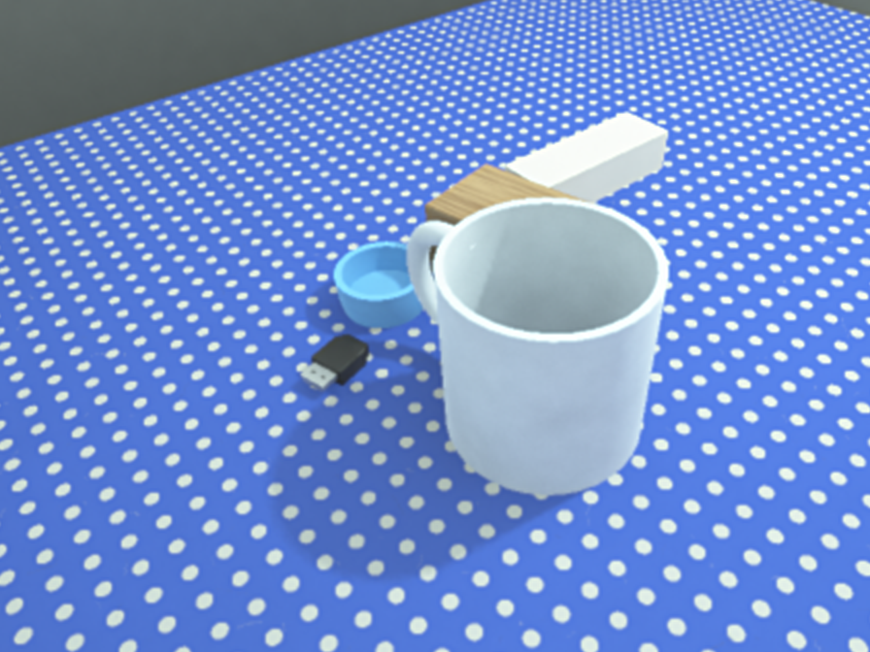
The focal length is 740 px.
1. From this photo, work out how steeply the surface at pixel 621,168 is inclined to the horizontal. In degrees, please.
approx. 90 deg
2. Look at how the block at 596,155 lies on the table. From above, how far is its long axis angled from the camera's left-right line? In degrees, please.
approx. 36 deg
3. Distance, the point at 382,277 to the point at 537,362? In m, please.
approx. 0.165 m
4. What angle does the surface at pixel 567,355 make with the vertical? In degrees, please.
approx. 0 deg
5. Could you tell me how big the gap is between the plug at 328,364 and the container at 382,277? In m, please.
approx. 0.014 m
